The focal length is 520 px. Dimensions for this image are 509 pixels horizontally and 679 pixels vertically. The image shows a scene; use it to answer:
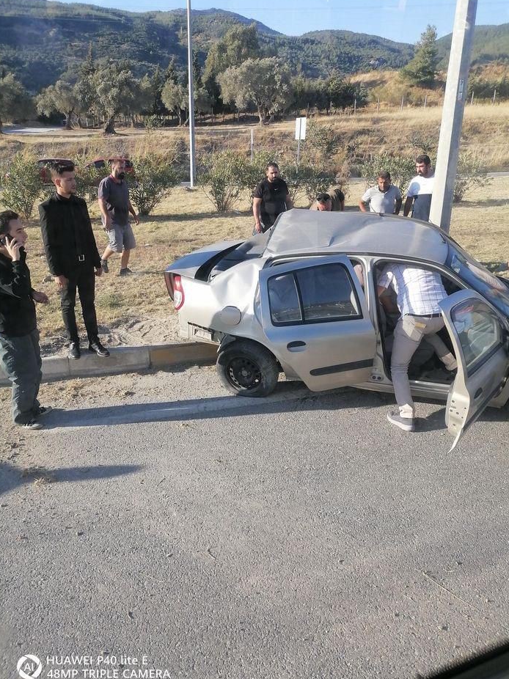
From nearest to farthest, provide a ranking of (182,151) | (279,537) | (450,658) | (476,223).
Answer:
(450,658)
(279,537)
(476,223)
(182,151)

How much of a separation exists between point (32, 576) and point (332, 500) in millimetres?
1810

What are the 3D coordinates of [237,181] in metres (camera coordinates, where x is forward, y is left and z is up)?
(14.73, 0.47, 4.50)

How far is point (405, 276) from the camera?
4.07 m

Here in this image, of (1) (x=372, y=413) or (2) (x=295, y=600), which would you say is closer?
(2) (x=295, y=600)

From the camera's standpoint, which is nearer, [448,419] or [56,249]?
[448,419]

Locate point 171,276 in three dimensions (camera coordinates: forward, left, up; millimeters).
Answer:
(5084, 810, 616)

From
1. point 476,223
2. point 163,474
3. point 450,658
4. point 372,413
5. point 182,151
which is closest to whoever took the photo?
point 450,658

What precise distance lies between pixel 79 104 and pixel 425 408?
178ft

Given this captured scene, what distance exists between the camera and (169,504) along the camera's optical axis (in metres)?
3.34

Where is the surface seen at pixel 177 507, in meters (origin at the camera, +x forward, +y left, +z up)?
(3.31, 0.49, -1.08)

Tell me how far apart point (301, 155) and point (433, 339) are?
98.8 ft

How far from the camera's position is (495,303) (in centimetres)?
401

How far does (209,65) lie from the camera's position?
2282 inches

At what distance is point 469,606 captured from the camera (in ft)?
8.38

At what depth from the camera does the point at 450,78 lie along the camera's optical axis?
6316 millimetres

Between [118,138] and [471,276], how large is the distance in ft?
133

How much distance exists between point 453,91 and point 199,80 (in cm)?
5540

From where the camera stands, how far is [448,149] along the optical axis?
649 centimetres

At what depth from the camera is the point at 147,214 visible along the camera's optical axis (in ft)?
46.7

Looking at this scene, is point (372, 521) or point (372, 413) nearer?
point (372, 521)

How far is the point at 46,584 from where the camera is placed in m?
2.73

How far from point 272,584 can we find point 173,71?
6787 cm
